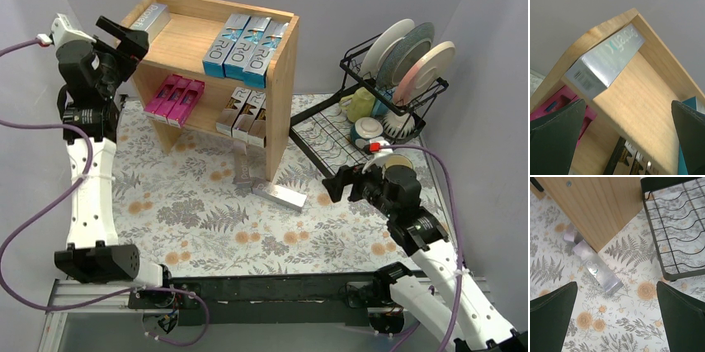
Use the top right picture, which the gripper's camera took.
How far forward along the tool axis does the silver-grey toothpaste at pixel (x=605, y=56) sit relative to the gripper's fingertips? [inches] Roughly 2.3 in.
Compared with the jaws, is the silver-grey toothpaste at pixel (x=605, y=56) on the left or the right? Easy: left.
